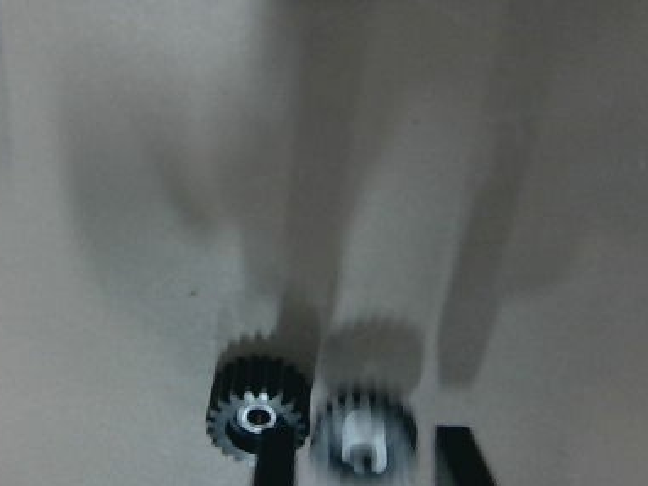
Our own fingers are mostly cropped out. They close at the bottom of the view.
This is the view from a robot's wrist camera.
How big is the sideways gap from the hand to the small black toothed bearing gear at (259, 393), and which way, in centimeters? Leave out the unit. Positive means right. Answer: -2.1
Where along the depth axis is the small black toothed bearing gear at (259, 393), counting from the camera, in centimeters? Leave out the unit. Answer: 16.0
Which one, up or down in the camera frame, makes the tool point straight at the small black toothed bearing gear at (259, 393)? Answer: up
